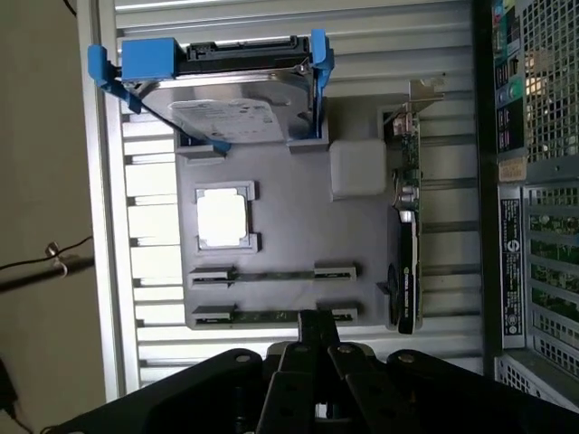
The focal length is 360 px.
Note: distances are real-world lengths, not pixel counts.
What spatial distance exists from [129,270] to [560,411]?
0.339 metres

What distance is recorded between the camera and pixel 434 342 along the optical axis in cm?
32.6

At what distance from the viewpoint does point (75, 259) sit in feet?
1.839

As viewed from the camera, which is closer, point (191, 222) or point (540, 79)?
point (540, 79)

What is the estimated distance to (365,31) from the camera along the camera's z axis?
1.047 ft

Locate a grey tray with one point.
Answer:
(289, 217)

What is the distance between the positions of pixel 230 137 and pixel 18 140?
1275 millimetres

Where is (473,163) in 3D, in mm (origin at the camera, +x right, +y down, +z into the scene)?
(165, -52, 316)

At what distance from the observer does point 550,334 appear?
0.274m

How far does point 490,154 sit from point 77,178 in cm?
123.3

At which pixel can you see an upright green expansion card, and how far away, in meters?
[406, 244], 0.248 meters

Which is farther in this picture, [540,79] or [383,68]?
[383,68]

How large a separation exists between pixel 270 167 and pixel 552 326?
0.851 feet

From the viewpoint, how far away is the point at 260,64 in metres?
0.173

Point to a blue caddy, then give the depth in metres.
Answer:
(226,99), 0.204 metres

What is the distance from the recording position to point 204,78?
178 mm

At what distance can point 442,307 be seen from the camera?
0.325m

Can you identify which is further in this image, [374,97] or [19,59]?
[19,59]

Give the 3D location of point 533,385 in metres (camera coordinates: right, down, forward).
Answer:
(0.186, 0.125, 0.268)

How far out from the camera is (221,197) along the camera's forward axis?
1.031 ft

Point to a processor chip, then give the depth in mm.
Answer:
(223, 217), 314 mm
